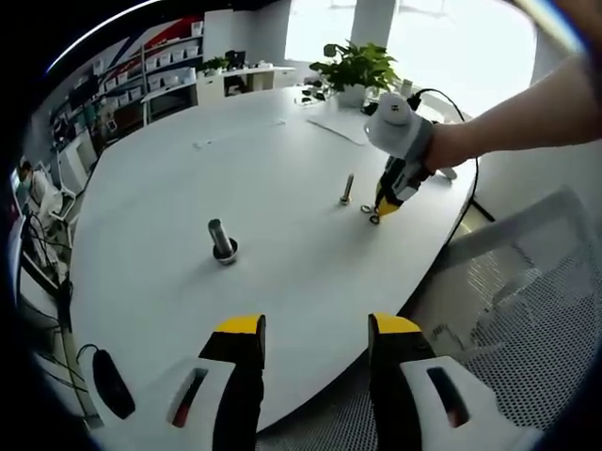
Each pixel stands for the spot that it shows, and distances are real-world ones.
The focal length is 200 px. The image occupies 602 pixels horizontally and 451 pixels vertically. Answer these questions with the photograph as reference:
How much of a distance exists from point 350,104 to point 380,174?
62.0 cm

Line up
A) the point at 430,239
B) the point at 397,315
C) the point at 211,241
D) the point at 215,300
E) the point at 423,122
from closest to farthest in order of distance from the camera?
the point at 423,122 → the point at 215,300 → the point at 397,315 → the point at 211,241 → the point at 430,239

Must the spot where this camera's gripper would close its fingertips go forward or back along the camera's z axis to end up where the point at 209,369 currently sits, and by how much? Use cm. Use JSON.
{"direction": "back", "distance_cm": 7.2}

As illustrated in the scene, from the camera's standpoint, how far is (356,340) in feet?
0.67

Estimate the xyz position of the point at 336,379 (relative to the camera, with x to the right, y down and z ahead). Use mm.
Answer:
(25, 166, 173)

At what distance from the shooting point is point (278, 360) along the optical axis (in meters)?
0.18

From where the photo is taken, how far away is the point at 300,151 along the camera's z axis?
1.515 feet

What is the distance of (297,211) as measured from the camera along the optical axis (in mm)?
327

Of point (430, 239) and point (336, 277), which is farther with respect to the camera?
point (430, 239)

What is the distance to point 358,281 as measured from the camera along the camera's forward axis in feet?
0.84

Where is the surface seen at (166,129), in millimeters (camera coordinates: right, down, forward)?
(-602, -407, 576)

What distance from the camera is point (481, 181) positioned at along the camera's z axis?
5.442 ft

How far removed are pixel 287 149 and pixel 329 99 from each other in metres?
0.66

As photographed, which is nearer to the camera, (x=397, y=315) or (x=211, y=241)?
(x=397, y=315)

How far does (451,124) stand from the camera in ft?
0.62

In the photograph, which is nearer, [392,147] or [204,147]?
[392,147]

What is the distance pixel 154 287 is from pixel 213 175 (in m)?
0.26

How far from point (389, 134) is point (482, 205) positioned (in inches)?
98.30

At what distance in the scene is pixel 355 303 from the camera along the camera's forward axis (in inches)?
9.23

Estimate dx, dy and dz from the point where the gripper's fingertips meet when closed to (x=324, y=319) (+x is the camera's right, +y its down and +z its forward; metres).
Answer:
(0.015, 0.058, 0.094)

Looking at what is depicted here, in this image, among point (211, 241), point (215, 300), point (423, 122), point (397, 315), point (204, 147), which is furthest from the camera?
point (204, 147)

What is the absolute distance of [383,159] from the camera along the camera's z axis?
48.9 centimetres

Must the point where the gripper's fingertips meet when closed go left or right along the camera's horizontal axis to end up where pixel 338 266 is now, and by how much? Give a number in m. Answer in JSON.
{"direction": "right", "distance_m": 0.036}

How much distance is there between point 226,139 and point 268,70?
3273 millimetres

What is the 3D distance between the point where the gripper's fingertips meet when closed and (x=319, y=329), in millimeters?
109

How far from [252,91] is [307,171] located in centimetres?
379.8

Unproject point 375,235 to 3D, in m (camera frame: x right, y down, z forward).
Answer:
(0.100, 0.011, 0.311)
